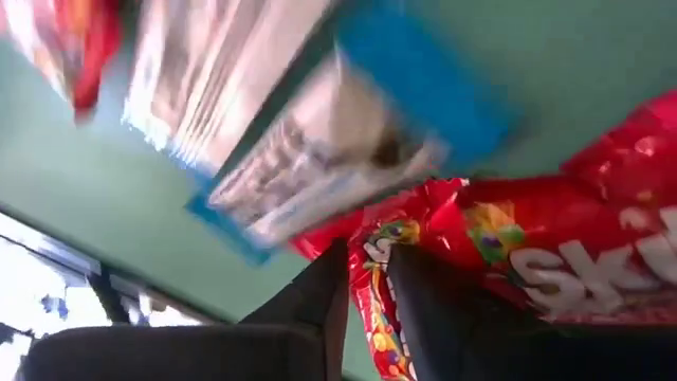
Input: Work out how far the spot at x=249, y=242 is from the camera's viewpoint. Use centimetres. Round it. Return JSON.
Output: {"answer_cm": 13}
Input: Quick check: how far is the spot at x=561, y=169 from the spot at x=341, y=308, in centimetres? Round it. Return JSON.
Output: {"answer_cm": 6}
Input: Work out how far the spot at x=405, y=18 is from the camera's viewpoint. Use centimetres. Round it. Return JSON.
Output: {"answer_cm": 6}
